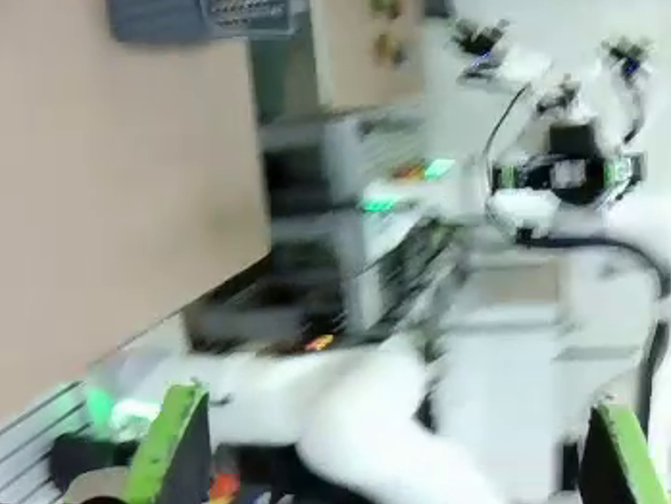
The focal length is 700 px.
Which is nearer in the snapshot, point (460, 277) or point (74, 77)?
point (74, 77)

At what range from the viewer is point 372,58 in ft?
6.523

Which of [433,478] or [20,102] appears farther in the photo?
[433,478]

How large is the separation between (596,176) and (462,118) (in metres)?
2.486

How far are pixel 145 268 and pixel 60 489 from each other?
1.021 ft

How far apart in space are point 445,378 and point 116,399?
148.6cm

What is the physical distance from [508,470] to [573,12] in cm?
218.8

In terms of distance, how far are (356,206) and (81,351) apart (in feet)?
4.118

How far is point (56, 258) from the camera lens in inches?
25.23

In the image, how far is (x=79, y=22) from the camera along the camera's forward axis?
671 mm

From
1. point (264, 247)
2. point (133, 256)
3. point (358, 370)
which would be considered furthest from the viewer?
point (264, 247)

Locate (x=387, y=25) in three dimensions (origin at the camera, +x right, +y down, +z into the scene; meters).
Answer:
(0.163, -0.723, 2.149)

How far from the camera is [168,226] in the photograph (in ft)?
2.691

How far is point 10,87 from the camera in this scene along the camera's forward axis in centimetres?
58.3

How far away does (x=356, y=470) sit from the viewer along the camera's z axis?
2.500 ft

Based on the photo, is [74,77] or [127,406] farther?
[127,406]

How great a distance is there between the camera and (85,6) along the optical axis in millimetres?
679

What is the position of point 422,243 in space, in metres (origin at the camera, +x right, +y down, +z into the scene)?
(0.280, -0.028, 2.252)

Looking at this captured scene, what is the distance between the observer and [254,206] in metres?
1.032

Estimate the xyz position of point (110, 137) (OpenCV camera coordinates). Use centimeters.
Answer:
(-24.4, -12.3, 72.3)

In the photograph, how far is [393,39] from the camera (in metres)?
2.199

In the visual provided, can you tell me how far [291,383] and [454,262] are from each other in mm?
1688

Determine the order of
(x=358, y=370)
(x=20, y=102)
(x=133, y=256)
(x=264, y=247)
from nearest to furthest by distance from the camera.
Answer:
1. (x=20, y=102)
2. (x=133, y=256)
3. (x=358, y=370)
4. (x=264, y=247)
